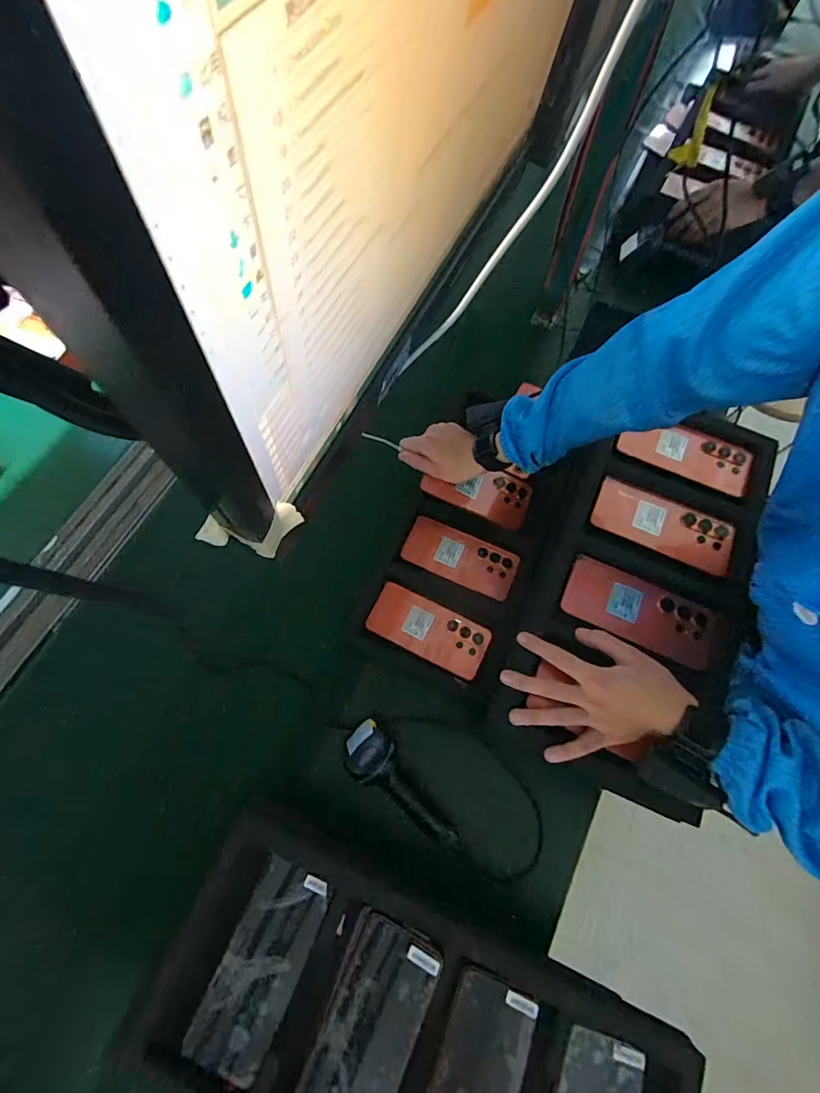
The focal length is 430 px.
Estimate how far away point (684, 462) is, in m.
0.575
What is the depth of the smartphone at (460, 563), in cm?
66.7
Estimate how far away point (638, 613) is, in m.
0.505
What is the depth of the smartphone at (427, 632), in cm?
64.0
